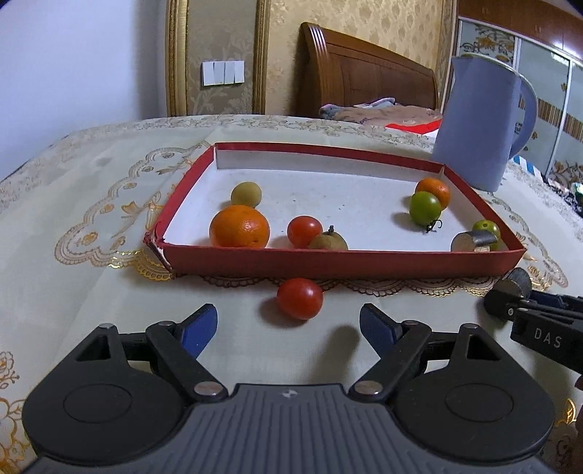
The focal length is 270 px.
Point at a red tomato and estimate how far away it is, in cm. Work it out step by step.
Pixel: (300, 298)
Endpoints: (277, 291), (322, 305)
Size in pixels = √((322 − 277)² + (305 − 291)²) = 47 px
Real size ≈ 2.8 cm
Depth = focal length × real size ÷ size in pixels = 270 × 2.8 ÷ 47 = 16.1 cm
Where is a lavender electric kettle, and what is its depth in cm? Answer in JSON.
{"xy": [476, 142], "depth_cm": 35.0}
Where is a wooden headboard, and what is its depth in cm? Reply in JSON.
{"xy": [347, 69], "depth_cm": 116.6}
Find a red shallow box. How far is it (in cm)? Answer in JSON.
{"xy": [357, 191], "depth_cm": 30.2}
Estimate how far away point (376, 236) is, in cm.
24.0
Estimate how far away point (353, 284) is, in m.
0.192
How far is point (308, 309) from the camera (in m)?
0.157
